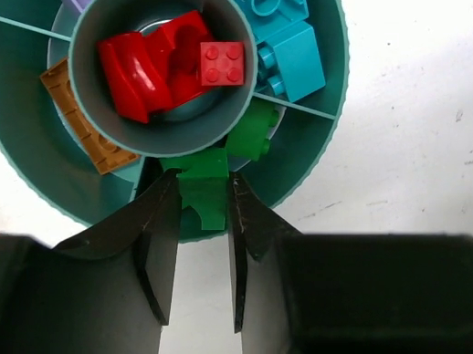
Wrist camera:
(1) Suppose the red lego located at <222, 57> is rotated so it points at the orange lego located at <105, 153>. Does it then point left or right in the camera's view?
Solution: Left
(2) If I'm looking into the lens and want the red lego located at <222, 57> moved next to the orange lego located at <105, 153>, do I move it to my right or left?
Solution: Right
